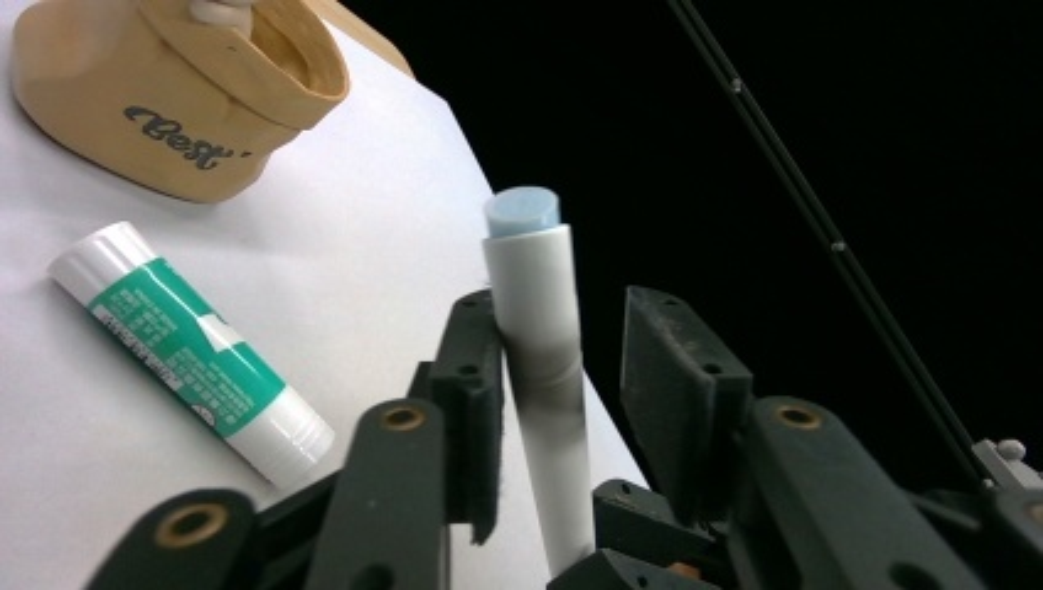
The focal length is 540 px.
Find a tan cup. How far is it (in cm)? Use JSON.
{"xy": [168, 97], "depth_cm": 17.3}
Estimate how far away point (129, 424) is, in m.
0.16
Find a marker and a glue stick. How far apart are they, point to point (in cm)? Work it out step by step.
Marker: at (527, 247), depth ≈ 8.4 cm
Glue stick: at (121, 279), depth ≈ 15.5 cm
Gap across the image ≈ 11.8 cm
Depth gap = 15.5 - 8.4 = 7.1 cm
Straight-line distance = √(gap across the image² + depth gap²) = √(11.8² + 7.1²) = 13.8 cm
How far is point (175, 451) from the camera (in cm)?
16.5
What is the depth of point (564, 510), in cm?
12.2
